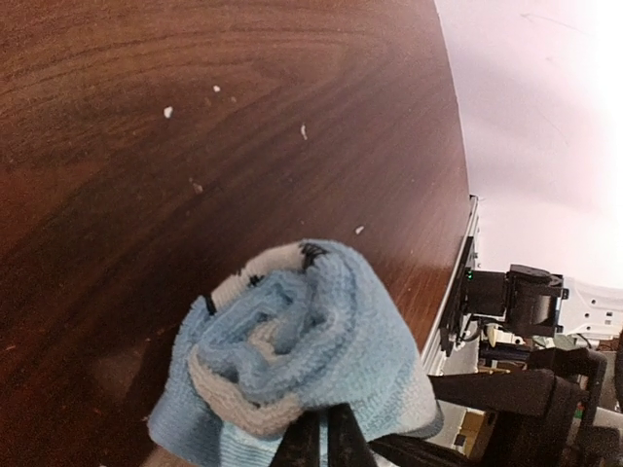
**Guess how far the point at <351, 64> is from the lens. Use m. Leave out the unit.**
0.172

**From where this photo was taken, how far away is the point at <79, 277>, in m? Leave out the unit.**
0.067

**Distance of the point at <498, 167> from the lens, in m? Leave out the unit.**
0.508

